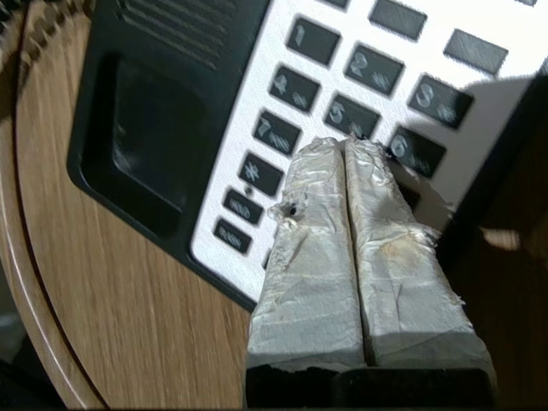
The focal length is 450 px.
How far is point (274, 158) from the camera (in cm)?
13.8
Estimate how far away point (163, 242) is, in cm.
16.4
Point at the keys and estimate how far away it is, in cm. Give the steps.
Position in the image: (370, 69)
Edge pixels: (350, 58), (396, 80)
Apparent size = sqrt((396 - 350)**2 + (80 - 58)**2) = 51 px
Physical size ~ 1.4 cm
Distance from the camera = focal length * physical size / apparent size = 450 * 1.4 / 51 = 12.4 cm
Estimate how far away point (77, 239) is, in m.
0.224
